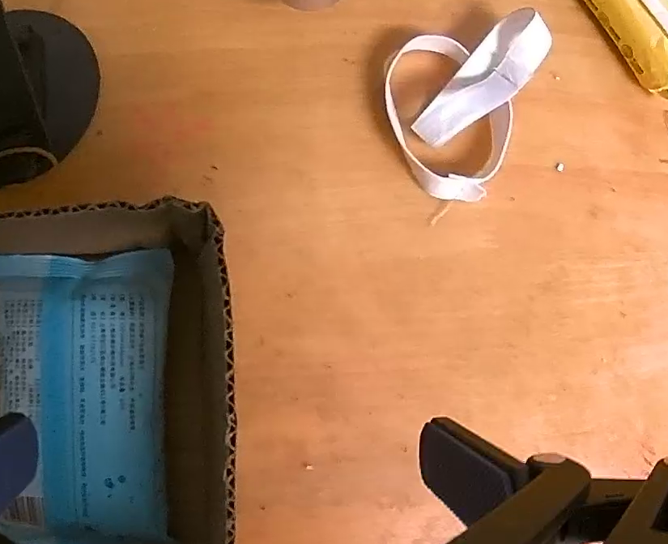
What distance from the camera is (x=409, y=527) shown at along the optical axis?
0.796ft

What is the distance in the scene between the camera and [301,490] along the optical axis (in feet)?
0.76

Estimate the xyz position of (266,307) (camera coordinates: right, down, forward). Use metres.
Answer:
(-0.026, 0.014, 0.234)

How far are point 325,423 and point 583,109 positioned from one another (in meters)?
0.20

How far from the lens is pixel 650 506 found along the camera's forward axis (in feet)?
0.24

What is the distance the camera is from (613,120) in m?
0.28

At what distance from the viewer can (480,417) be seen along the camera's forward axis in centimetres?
25.0

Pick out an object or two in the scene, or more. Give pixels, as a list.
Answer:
- open cardboard box [220, 346]
- white elastic band [462, 104]

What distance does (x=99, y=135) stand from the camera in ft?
0.77

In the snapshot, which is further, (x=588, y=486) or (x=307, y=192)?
(x=307, y=192)

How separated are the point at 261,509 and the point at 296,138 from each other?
0.15 meters

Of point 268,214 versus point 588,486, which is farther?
point 268,214

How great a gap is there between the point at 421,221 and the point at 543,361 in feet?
0.28

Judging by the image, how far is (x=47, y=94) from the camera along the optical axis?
0.23m

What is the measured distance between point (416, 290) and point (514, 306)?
1.84 inches

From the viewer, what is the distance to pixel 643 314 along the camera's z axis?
0.27m

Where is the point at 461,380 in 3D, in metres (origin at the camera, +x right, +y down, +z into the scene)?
(0.055, 0.045, 0.249)
